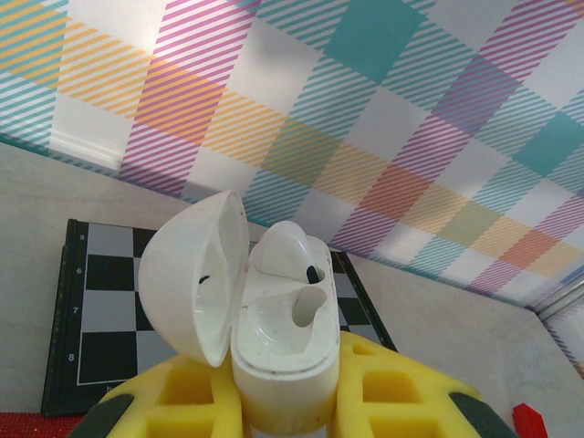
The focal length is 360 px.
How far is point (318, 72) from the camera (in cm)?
43.8
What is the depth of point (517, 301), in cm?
82.4
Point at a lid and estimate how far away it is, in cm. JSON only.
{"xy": [192, 277], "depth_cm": 5.7}
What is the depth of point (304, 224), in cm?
59.5
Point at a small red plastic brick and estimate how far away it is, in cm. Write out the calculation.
Pixel: (527, 420)
Opposite edges: (514, 420), (542, 420)
Apparent size = 542 − 514 = 28 px
True size ≈ 3.6 cm
Distance from the camera = focal length × true size / apparent size = 360 × 3.6 / 28 = 46.3 cm
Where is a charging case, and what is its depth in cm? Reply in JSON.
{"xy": [207, 300], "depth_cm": 6.6}
